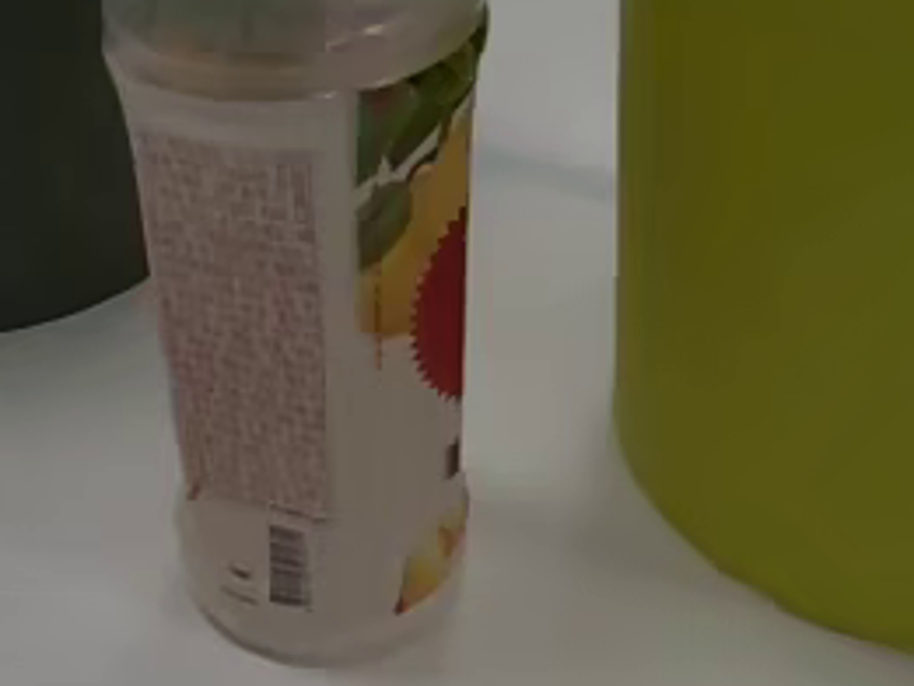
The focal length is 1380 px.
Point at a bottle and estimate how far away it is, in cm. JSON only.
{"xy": [295, 22], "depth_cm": 21.2}
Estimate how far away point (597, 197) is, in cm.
44.5
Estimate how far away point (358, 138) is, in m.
0.223
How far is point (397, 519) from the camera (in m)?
0.288
